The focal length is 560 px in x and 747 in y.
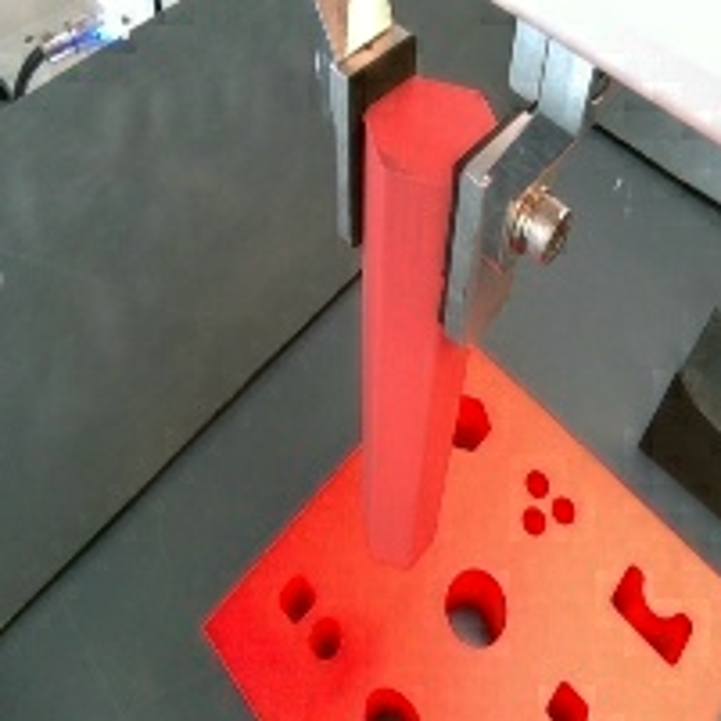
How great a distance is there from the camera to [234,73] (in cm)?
44.4

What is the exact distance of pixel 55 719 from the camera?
35.2cm

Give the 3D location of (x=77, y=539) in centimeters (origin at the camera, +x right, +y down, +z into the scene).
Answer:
(-19.5, 9.3, 39.2)

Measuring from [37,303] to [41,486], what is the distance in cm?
9.2

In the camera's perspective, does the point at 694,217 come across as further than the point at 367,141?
Yes

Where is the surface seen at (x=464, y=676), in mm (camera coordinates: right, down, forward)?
(57, 131, 304)

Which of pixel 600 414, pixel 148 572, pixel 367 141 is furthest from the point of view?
pixel 600 414

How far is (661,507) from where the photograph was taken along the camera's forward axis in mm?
397

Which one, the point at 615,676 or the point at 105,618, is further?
the point at 105,618

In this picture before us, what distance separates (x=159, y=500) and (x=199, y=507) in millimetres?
30

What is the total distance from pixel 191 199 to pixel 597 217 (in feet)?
1.215

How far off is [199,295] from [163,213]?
0.051 metres

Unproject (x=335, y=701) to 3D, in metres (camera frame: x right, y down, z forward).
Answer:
(-0.013, 0.139, 0.302)

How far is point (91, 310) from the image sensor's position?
1.298ft

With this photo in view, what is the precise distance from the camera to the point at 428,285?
13.6 cm

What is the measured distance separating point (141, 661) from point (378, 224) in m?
0.325

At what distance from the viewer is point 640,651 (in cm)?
30.5

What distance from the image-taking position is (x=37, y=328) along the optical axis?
38.0 centimetres

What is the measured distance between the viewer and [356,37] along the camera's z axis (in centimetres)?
12.4

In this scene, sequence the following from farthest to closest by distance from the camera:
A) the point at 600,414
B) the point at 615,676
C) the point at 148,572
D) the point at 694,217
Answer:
the point at 694,217 → the point at 600,414 → the point at 148,572 → the point at 615,676

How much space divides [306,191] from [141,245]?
13.7cm

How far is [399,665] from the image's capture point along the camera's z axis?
1.012ft

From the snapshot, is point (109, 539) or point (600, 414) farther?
point (600, 414)
